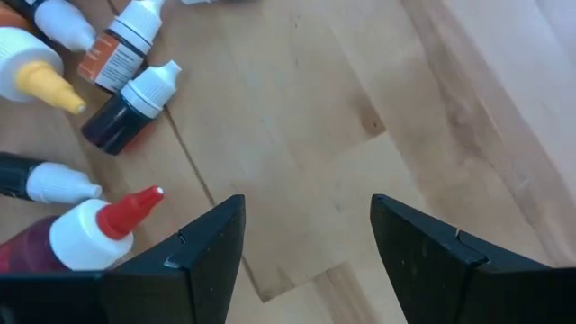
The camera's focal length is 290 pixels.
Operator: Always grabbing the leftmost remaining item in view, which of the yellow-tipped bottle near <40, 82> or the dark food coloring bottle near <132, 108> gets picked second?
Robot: the dark food coloring bottle
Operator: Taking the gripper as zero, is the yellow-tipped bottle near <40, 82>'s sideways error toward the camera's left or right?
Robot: left
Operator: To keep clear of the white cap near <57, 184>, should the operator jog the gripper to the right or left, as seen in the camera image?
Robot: right
